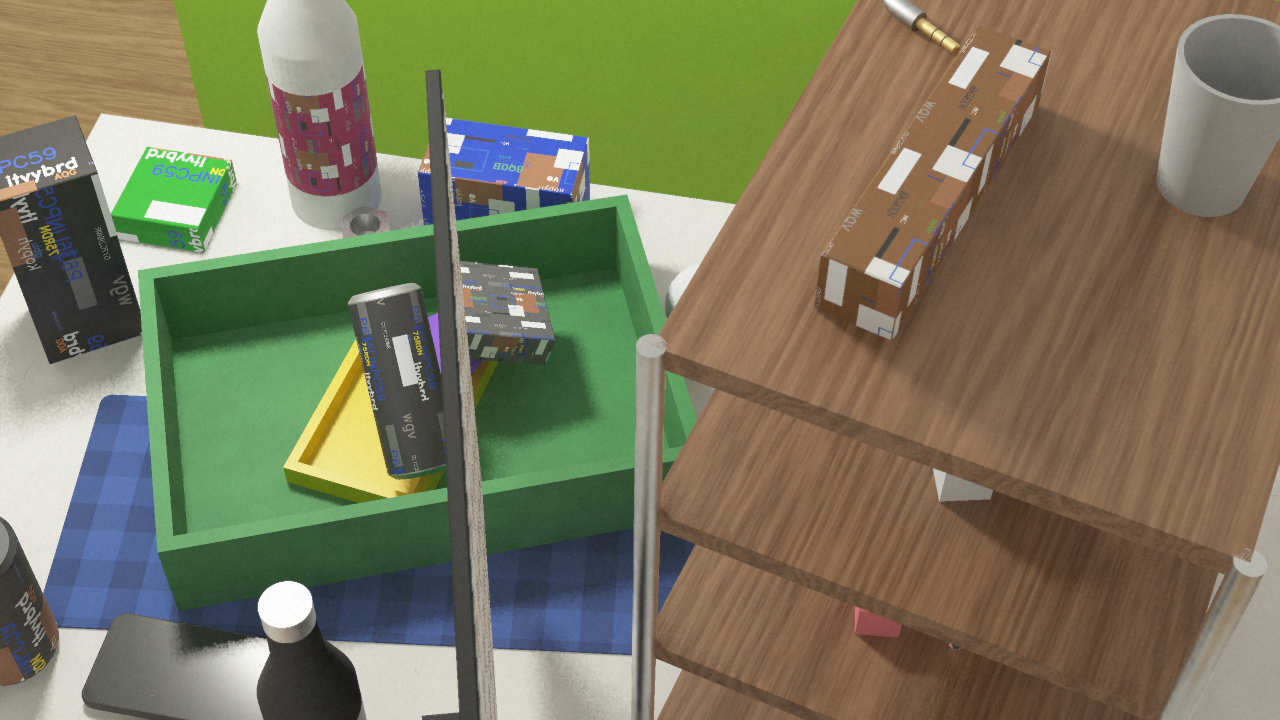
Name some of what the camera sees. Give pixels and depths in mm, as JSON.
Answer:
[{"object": "can", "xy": [401, 378], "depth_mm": 1276}]

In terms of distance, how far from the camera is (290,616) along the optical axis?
3.317 ft

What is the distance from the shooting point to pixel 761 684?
1.074 meters

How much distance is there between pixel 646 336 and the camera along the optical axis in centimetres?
87.9

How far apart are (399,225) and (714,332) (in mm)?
684

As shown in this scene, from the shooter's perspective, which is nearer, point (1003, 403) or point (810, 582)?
point (1003, 403)

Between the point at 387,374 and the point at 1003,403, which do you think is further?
the point at 387,374

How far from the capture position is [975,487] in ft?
3.214

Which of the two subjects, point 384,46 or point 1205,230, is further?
point 384,46

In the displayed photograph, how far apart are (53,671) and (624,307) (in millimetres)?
510

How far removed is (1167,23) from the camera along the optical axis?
1.029 meters

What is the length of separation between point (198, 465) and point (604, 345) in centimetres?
32.3

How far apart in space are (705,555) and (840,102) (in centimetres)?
30.6

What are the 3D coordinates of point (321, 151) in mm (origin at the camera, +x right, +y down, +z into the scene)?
(-252, -165, 1441)

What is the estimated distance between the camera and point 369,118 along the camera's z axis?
4.794 feet

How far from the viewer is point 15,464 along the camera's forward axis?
53.45 inches

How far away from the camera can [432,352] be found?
4.241ft

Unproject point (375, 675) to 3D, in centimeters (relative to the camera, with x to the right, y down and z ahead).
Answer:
(-18.2, 21.7, 124.9)
